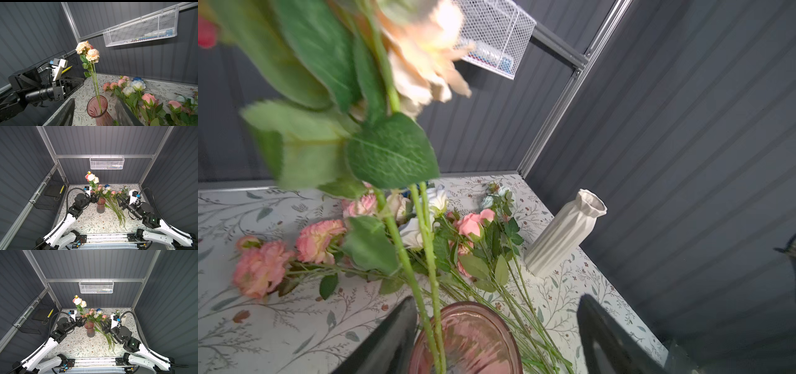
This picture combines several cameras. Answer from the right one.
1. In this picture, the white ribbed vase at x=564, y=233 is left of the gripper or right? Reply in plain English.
With the gripper as reference, the white ribbed vase at x=564, y=233 sits to the right.
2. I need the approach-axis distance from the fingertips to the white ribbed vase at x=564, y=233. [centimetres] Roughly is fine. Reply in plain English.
Along the gripper's pointing direction, the white ribbed vase at x=564, y=233 lies ahead of the fingertips by 32 centimetres.
